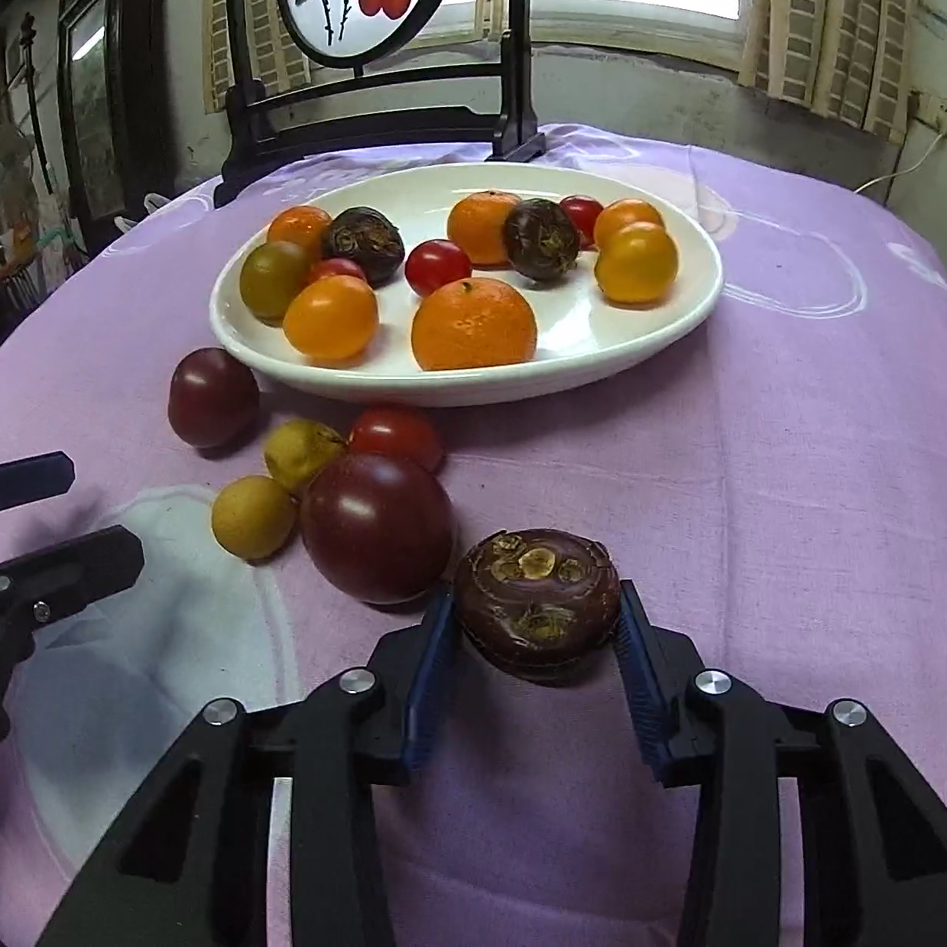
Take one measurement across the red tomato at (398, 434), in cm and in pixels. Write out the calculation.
True size ≈ 3.0 cm
Opposite edges: (354, 422), (444, 448)
Size in the image = √((444 − 354)² + (448 − 422)²) = 94 px
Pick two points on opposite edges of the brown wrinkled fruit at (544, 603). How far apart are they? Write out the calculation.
True size ≈ 3.9 cm
Opposite edges: (458, 607), (619, 601)
Size in the image = √((619 − 458)² + (607 − 601)²) = 161 px
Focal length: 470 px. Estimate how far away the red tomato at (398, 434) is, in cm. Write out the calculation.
Depth = focal length × true size / size in the image = 470 × 3.0 / 94 = 15.0 cm
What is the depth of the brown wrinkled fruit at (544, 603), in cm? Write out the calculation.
Depth = focal length × true size / size in the image = 470 × 3.9 / 161 = 11.4 cm
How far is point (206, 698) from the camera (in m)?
0.102
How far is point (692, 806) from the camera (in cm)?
9.2
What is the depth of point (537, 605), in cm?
10.6
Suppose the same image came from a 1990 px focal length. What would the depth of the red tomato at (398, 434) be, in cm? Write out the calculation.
Depth = focal length × true size / size in the image = 1990 × 3.0 / 94 = 63.5 cm
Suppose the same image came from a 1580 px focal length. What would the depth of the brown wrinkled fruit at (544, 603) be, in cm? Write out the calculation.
Depth = focal length × true size / size in the image = 1580 × 3.9 / 161 = 38.3 cm
